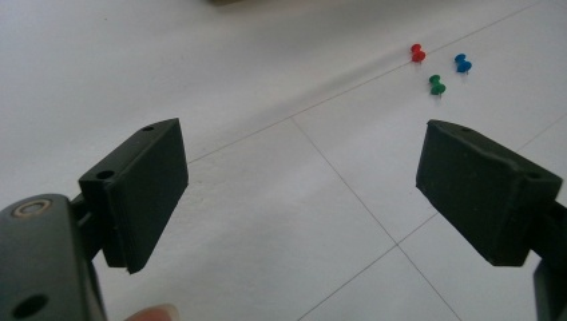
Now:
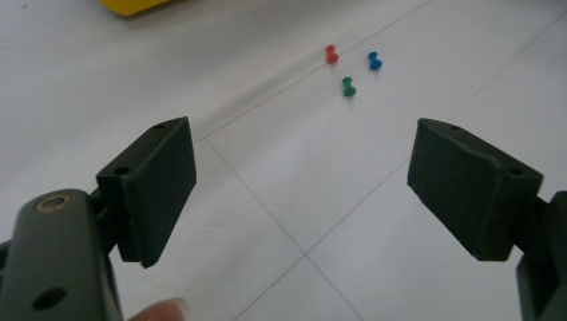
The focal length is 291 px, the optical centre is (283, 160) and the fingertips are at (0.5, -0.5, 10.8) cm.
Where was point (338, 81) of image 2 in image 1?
[424, 79]
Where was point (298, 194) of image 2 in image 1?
[387, 182]
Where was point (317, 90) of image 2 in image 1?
[402, 85]
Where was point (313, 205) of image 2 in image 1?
[403, 195]
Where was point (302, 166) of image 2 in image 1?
[390, 155]
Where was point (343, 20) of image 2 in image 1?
[428, 23]
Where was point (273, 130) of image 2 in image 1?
[359, 117]
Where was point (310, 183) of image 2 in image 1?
[399, 173]
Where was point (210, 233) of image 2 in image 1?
[296, 210]
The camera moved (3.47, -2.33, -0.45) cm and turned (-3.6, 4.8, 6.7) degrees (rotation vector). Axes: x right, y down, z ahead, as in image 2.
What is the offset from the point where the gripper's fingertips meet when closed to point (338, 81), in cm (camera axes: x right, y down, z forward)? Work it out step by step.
Same point in image 1: (424, 79)
Lens distortion: small
Corrected for the turn = (424, 79) rotated by (3.6, -4.8, -6.7) degrees = (386, 48)
Parallax in x = 386 - 338 = 48 px
Pixels from centre = 386 - 283 = 103 px
Depth = (focal length * move right - pixels from centre * move ahead) / parallax = (291 * 3.47 - 103 * (-0.45)) / 48 = (1009.77 - (-46.35)) / 48 = 1056.12 / 48 = 22.0 cm
Right of the camera = (x - centre x) * depth / focal length = (338 - 283) * 22.0 / 291 = 4.2 cm
Down from the camera = (y - centre y) * depth / focal length = (81 - 160) * 22.0 / 291 = -6.0 cm
Offset = (right, down, depth) - fingertips = (4.2, -6.0, 22.0) - (0.5, -0.5, 10.8) = (3.7, -5.5, 11.2) cm
Would the fingertips close on that exact spot? no
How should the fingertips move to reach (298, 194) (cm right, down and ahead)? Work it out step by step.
Same point in image 1: (387, 182)
Lens distortion: small
Corrected for the turn = (387, 182) rotated by (3.6, -4.8, -6.7) degrees = (361, 153)
Parallax in x = 361 - 298 = 63 px
Pixels from centre = 361 - 283 = 78 px
Depth = (focal length * move right - pixels from centre * move ahead) / parallax = (291 * 3.47 - 78 * (-0.45)) / 63 = (1009.77 - (-35.1)) / 63 = 1044.87 / 63 = 16.6 cm
Right of the camera = (x - centre x) * depth / focal length = (298 - 283) * 16.6 / 291 = 0.9 cm
Down from the camera = (y - centre y) * depth / focal length = (194 - 160) * 16.6 / 291 = 1.9 cm
Offset = (right, down, depth) - fingertips = (0.9, 1.9, 16.6) - (0.5, -0.5, 10.8) = (0.4, 2.4, 5.8) cm
Would the fingertips close on that exact spot? no
